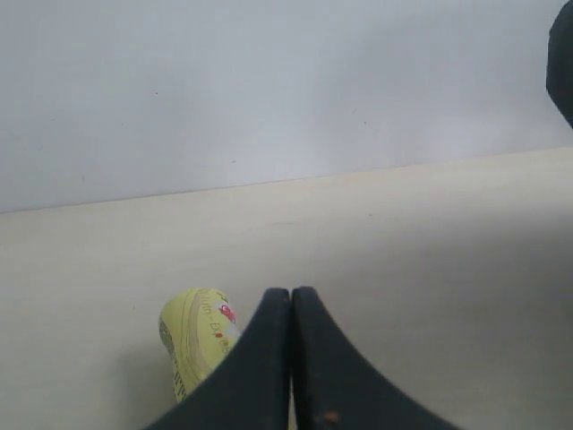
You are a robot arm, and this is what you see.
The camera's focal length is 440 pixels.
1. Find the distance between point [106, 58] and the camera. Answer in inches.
24.4 inches or so.
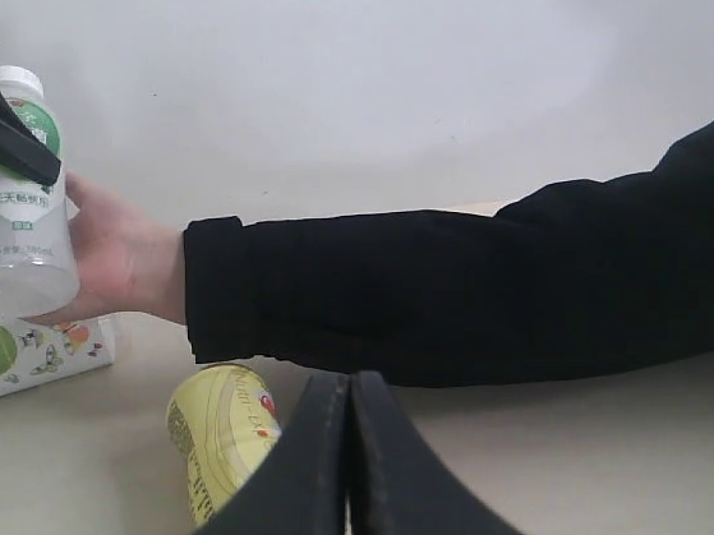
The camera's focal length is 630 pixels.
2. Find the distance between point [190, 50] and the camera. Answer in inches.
24.0 inches or so.
